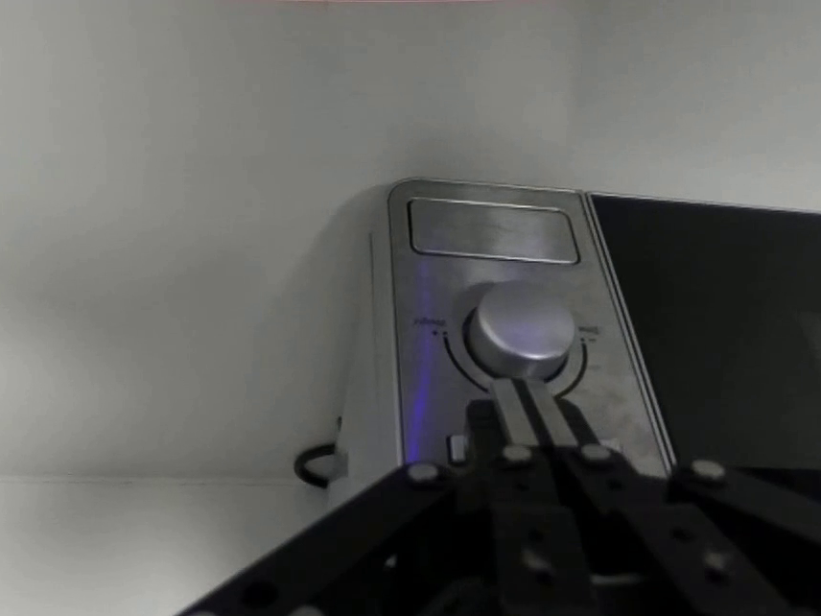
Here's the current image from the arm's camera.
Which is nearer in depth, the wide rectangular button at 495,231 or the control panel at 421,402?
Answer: The control panel
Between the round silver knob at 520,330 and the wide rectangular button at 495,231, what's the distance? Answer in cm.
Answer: 5.3 cm
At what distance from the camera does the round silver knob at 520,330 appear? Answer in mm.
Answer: 191 mm
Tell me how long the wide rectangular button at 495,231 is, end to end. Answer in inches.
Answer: 2.3 in
